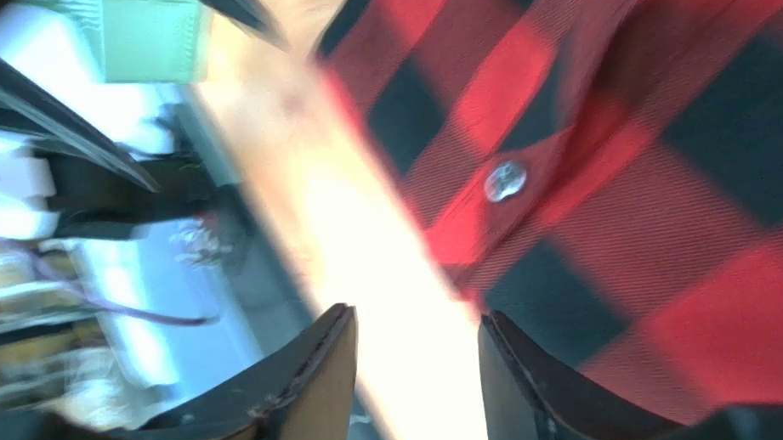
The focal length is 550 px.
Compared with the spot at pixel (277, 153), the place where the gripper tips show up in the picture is lower.
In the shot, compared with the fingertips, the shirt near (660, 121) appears higher.
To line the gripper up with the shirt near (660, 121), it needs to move 7 centimetres right.
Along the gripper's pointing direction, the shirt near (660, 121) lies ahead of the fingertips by 5 centimetres.
